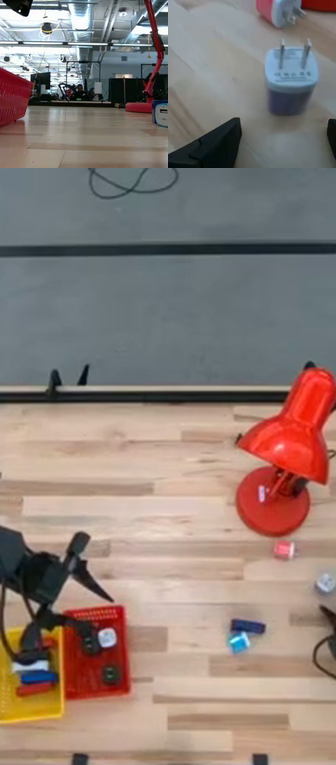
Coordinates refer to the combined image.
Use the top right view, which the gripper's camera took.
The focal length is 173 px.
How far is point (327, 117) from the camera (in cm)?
11.6
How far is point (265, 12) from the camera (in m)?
0.16
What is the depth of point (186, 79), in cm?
13.1
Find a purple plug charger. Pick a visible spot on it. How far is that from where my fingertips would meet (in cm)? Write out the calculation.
Where the fingertips would meet: at (285, 126), depth ≈ 10.9 cm
Purple plug charger: at (290, 79), depth ≈ 8.9 cm
Ahead = object depth − fingertip depth = 8.9 − 10.9 = -2.0 cm
Right of the fingertips ≈ 0.1 cm
Down from the fingertips ≈ -2.7 cm
Straight-line distance = √(ahead² + right² + down²) = √((-2.0)² + 0.1² + (-2.7)²) = 3.4 cm
